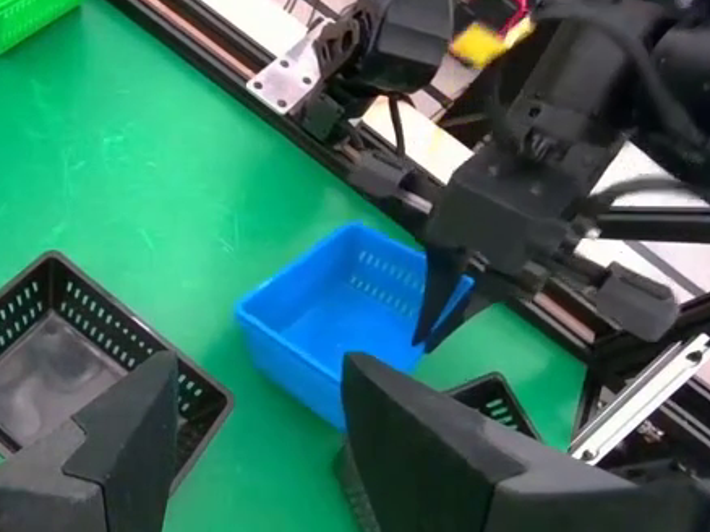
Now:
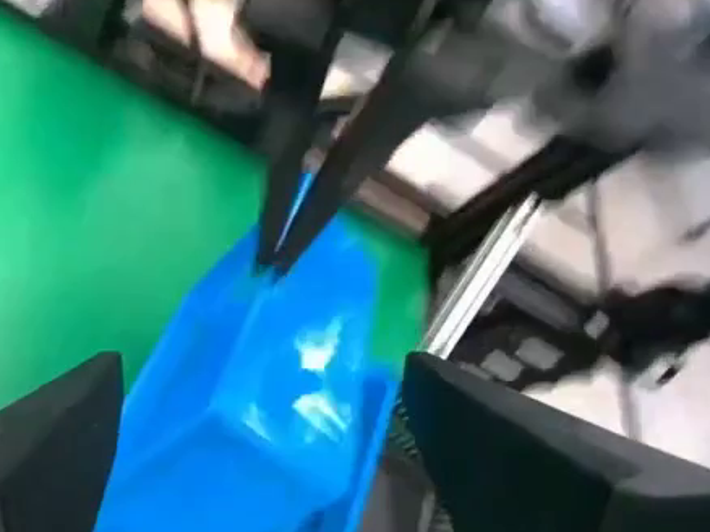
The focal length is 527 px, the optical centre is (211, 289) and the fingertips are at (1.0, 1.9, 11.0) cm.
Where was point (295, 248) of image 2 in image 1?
[443, 333]
